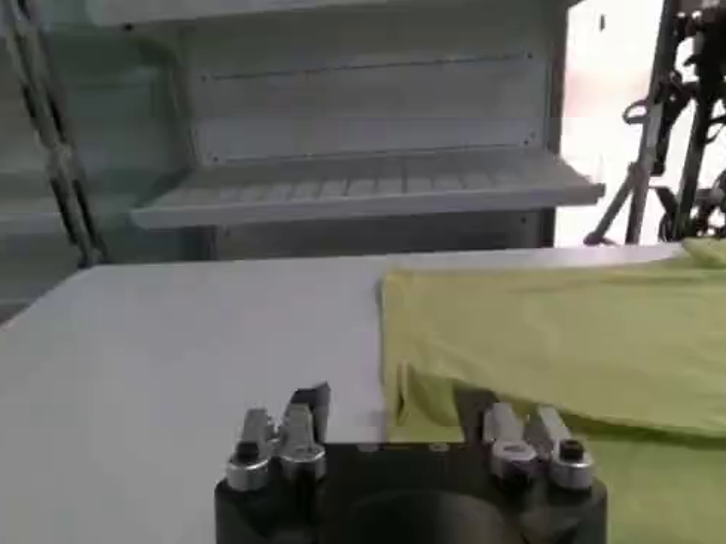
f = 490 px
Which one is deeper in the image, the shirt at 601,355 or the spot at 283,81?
spot at 283,81
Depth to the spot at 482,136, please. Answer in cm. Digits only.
121.1
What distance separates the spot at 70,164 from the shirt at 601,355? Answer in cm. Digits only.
85.2
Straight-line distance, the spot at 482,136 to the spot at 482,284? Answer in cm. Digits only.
87.5
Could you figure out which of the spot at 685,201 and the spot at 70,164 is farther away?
spot at 685,201
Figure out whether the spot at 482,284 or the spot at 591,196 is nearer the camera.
spot at 482,284
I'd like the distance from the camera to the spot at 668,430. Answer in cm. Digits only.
25.4
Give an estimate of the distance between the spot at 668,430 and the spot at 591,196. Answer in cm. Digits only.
73.2
